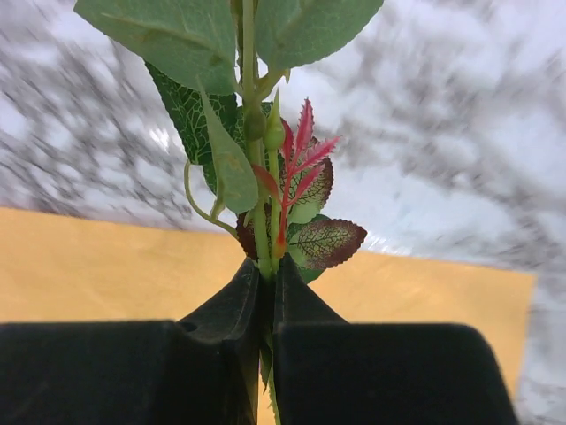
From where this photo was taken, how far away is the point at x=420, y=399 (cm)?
2.9 centimetres
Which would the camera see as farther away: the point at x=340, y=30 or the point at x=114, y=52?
the point at x=114, y=52
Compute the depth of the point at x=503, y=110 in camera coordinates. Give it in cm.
30.0 centimetres
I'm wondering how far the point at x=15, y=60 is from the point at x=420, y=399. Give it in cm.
39.9 centimetres
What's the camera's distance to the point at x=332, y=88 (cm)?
30.1 centimetres
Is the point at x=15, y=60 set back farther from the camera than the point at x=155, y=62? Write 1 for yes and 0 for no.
1
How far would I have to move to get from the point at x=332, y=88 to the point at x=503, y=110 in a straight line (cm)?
15.2 centimetres
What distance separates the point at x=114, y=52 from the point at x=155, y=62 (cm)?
25.8 centimetres
